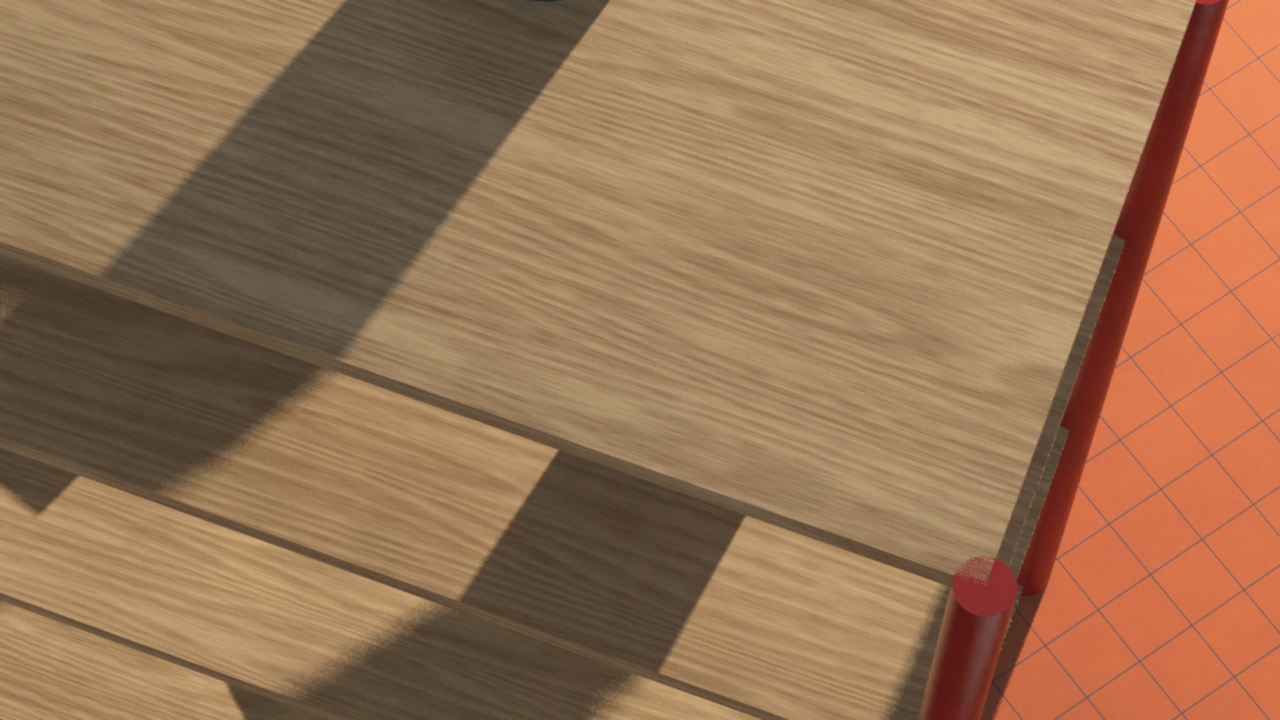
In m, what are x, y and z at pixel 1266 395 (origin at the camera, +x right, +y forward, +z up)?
(0.315, 1.917, -0.018)

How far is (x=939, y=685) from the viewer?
1.325 meters

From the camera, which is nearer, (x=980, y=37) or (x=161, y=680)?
(x=980, y=37)

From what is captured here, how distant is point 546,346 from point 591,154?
76 millimetres

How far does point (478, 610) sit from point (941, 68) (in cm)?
28.2

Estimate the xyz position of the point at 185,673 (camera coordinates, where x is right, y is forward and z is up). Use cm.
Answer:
(-21.8, 183.1, -15.1)

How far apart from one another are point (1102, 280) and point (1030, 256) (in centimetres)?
21.0

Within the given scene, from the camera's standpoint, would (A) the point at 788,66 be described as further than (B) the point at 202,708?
No

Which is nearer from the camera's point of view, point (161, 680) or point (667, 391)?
point (667, 391)

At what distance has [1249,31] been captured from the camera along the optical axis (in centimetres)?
200.8

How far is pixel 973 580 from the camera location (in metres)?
1.260

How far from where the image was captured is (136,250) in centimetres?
130.6

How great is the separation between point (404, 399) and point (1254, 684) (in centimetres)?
55.1

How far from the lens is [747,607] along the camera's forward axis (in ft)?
4.768

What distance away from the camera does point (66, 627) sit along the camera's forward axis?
1840mm

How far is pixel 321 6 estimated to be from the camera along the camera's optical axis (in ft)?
4.426

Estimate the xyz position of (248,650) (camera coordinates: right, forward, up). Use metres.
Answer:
(-0.168, 1.639, -0.125)

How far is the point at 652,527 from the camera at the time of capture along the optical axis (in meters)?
1.467

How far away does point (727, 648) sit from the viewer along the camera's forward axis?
4.744 ft

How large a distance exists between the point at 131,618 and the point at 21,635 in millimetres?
210

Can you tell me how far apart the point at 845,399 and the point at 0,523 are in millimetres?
515
